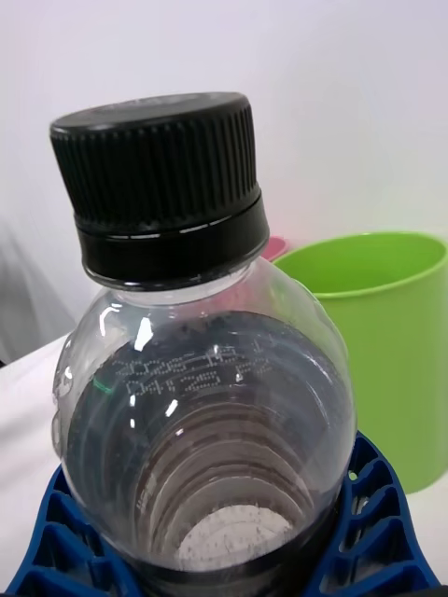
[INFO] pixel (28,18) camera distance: 69.1 centimeters
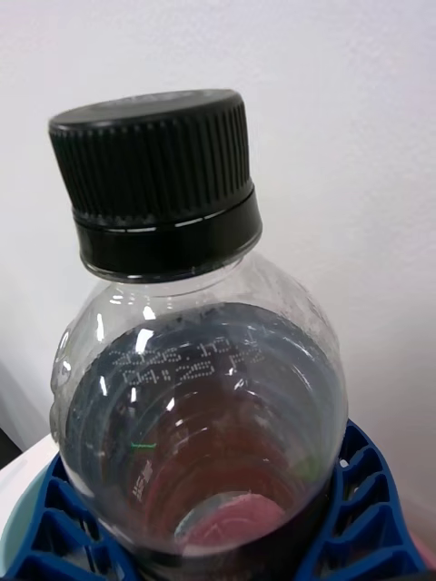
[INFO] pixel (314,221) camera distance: 26.9 centimeters
